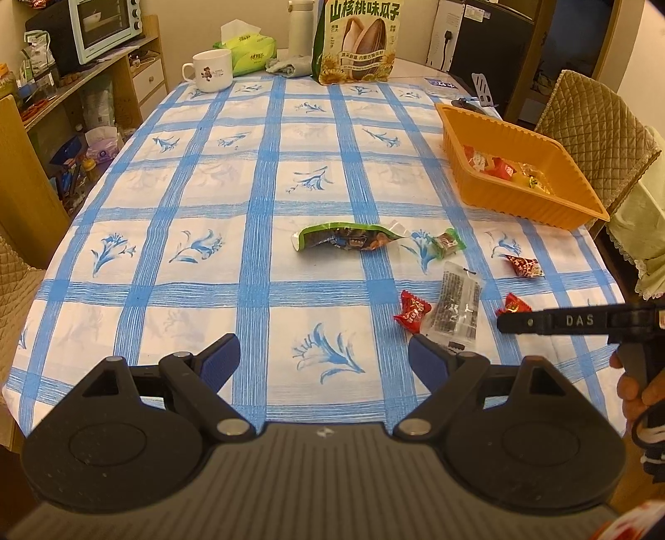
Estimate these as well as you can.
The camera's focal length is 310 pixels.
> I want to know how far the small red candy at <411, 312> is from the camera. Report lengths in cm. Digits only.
25.6
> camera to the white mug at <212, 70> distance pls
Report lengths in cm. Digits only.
51.4
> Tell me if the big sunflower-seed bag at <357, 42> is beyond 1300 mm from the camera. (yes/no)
no
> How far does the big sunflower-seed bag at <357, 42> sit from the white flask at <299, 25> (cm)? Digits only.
22.9
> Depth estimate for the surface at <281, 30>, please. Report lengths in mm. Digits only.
1047
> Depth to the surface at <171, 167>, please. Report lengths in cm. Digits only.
39.1
